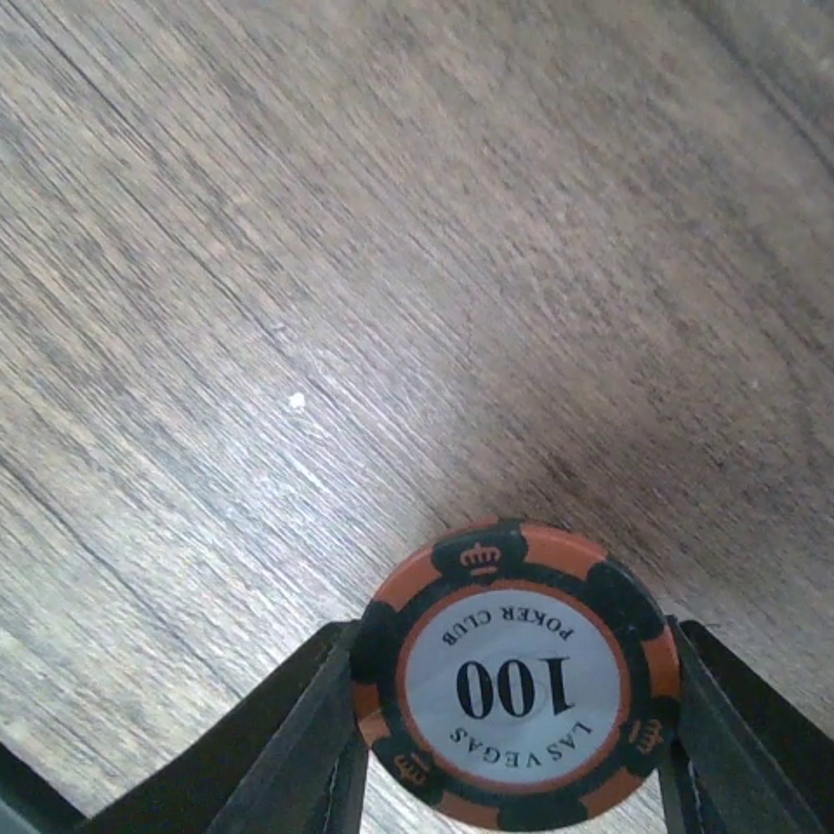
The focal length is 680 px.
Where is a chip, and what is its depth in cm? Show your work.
Pixel: (516, 673)
Opposite edges: (403, 565), (631, 794)
Span in the image = sqrt((631 - 403)^2 + (794 - 565)^2) = 323 px
Real span: about 4.1 cm
Distance = focal length * real span / span in the image = 680 * 4.1 / 323 = 8.6 cm
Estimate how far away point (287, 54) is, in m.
0.109
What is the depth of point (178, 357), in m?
0.117
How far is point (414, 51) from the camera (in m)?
0.108
